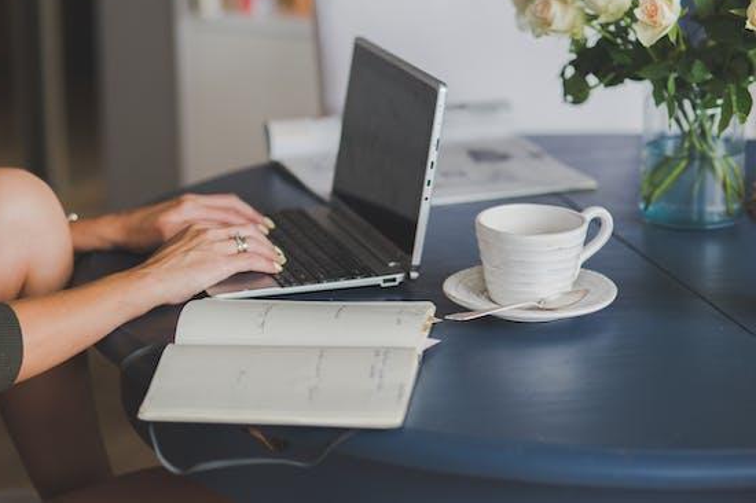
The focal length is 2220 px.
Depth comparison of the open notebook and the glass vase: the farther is the glass vase.
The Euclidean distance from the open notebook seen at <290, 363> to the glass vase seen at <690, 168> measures 0.54 m.
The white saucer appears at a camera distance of 1.93 m.
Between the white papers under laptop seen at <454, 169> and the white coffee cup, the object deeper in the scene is the white papers under laptop.
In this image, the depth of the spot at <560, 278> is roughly 1.90 m.
